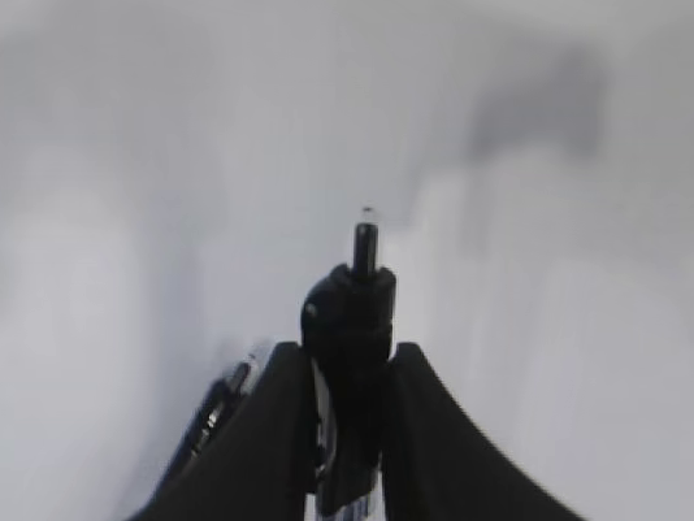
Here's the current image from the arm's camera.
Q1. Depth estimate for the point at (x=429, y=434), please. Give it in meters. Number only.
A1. 0.09

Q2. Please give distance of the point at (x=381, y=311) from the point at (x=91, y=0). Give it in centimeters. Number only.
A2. 11

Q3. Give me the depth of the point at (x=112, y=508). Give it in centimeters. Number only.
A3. 20

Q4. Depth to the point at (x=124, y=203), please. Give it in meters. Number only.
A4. 0.17

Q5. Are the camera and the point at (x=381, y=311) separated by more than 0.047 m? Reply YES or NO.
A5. YES

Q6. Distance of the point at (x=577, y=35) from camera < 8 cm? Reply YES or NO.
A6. NO

